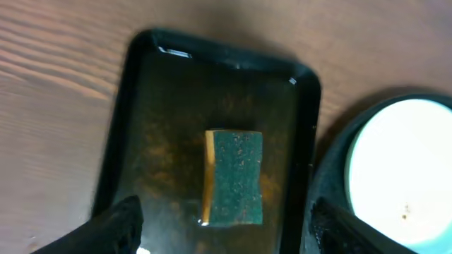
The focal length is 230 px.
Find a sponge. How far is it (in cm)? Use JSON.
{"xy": [233, 176], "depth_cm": 21.5}
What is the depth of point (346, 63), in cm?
28.3
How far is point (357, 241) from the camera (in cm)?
6.5
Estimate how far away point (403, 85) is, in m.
0.30
